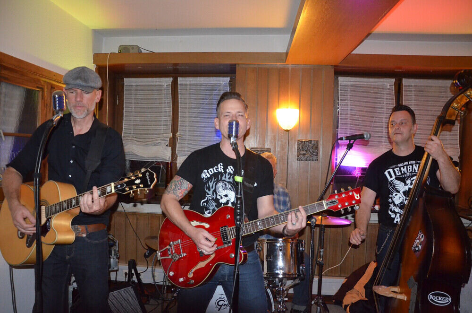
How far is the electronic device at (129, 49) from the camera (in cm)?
355.5
